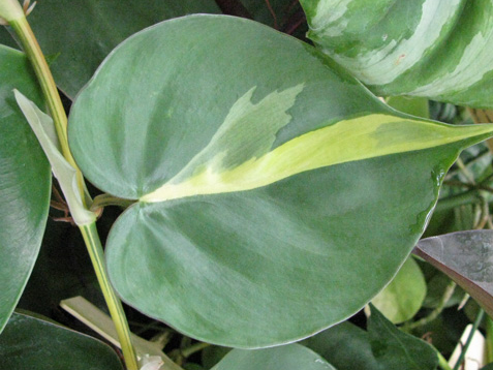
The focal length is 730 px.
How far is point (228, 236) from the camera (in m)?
0.192
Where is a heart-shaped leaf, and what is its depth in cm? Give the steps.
Position in the image: (252, 180)
Opposite edges: (72, 112), (417, 239)
Span in pixels = √((417 - 72)² + (239 - 112)²) = 368 px
Real span ≈ 9.3 cm
Depth = focal length · real span / span in pixels = 730 · 9.3 / 368 = 18.4 cm
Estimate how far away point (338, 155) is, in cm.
18.6
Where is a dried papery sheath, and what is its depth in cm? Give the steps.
Position in the image: (56, 159)
Opposite edges: (16, 90), (88, 223)
Span in pixels = √((88 - 16)² + (223 - 90)²) = 151 px
Real span ≈ 3.7 cm
Depth = focal length · real span / span in pixels = 730 · 3.7 / 151 = 17.9 cm
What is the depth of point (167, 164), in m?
0.190
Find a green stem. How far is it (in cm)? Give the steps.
Position in the image: (48, 92)
Opposite edges: (21, 18), (87, 204)
Span in pixels = √((87 - 21)² + (204 - 18)²) = 197 px
Real span ≈ 5.1 cm
Depth = focal length · real span / span in pixels = 730 · 5.1 / 197 = 18.9 cm
